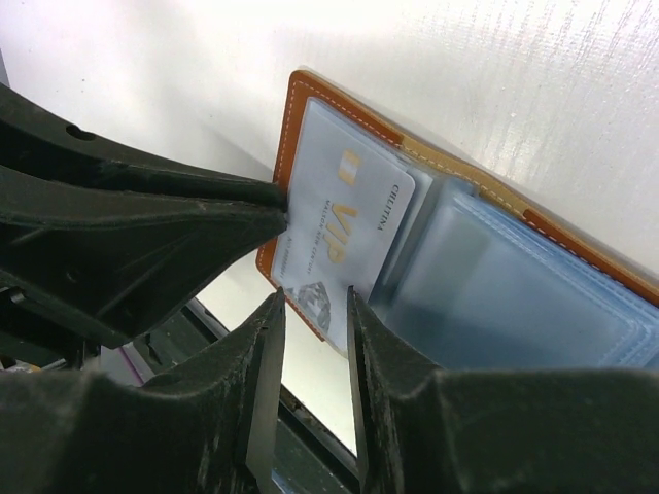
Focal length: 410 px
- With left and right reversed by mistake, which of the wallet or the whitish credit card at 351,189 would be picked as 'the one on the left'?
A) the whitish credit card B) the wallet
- B
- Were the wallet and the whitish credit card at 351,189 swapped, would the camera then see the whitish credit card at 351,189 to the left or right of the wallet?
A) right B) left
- A
